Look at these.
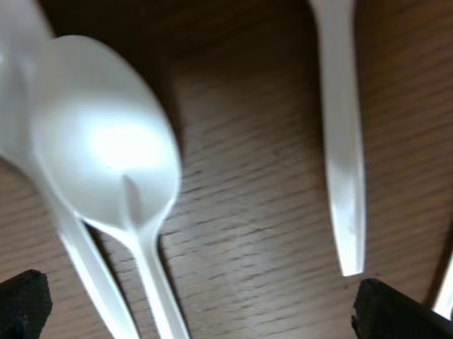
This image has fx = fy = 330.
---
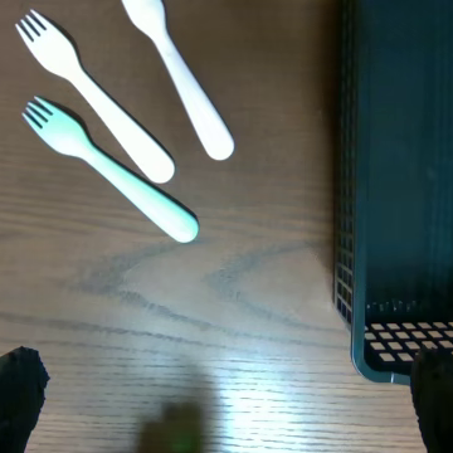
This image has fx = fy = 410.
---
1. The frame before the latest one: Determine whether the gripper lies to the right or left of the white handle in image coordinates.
Left.
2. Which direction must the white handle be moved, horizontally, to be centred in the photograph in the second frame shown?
Right.
